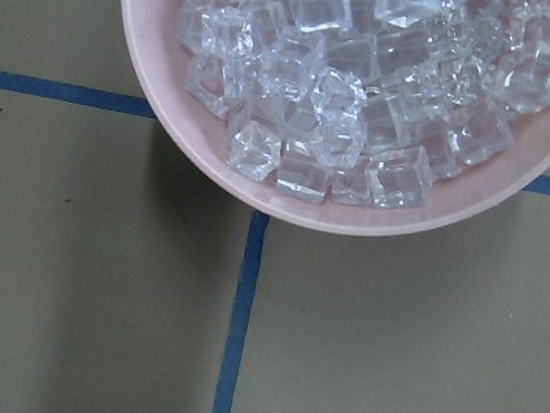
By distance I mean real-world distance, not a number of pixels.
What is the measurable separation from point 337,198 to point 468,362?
0.133m

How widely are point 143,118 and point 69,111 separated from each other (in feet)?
0.144

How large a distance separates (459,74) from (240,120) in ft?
0.346

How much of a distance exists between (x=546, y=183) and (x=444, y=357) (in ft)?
0.375

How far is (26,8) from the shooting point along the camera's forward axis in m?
0.349

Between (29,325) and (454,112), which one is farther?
(29,325)

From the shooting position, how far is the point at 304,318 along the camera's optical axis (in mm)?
344

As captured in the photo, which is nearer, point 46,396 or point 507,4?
point 507,4

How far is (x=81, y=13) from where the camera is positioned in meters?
0.349

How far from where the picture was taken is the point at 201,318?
0.344m

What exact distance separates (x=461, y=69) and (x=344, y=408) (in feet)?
0.637

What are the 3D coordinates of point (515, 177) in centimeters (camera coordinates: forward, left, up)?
(25.1, -9.9, 1.2)

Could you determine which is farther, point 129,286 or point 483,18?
point 129,286

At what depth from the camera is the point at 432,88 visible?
28.7cm

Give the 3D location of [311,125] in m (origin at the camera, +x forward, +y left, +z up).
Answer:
(0.286, -0.017, 0.038)

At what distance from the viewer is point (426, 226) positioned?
246 millimetres

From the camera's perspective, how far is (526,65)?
0.921ft

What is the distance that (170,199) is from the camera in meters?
0.346

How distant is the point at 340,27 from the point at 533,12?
0.088 meters

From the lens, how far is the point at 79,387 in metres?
0.343

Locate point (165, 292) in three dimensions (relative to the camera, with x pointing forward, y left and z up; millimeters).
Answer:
(345, 64, -50)
